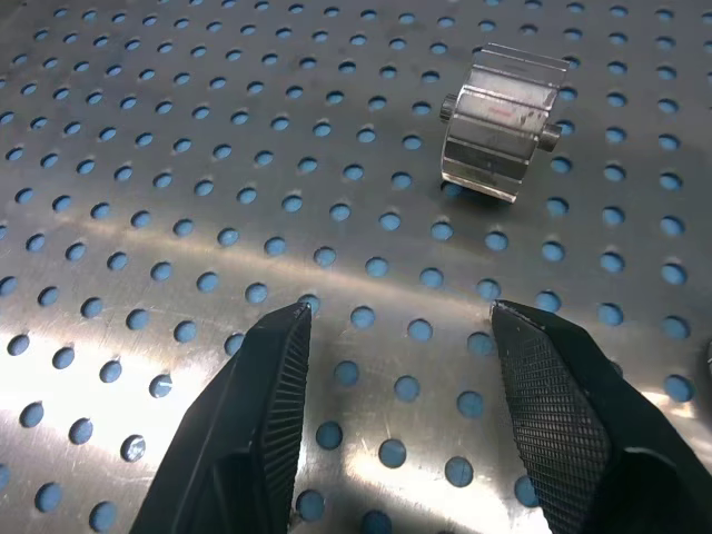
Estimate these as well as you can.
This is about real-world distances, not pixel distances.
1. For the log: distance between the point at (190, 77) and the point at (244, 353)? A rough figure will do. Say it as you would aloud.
Five inches.
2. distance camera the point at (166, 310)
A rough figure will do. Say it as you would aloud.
Five inches.
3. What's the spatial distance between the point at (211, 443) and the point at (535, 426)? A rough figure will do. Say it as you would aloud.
Two inches.
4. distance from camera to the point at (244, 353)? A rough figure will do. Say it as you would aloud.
Three inches.
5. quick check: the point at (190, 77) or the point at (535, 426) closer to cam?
The point at (535, 426).
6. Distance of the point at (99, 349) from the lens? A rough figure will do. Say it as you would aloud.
Five inches.
